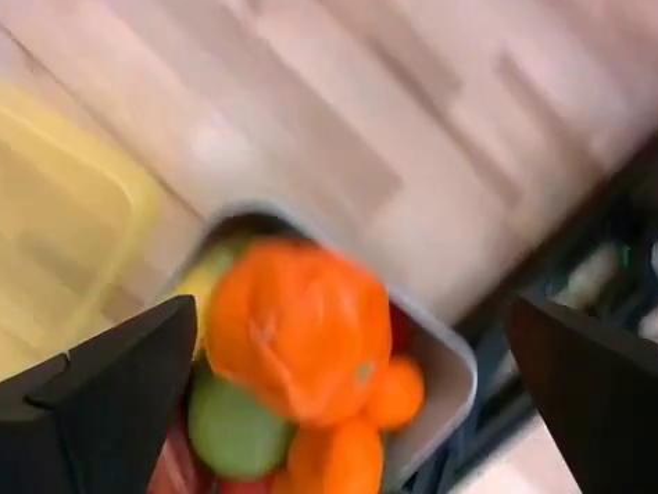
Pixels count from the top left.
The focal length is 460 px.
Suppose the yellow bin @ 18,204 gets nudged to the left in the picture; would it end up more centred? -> no
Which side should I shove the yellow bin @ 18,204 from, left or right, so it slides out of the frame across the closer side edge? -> right
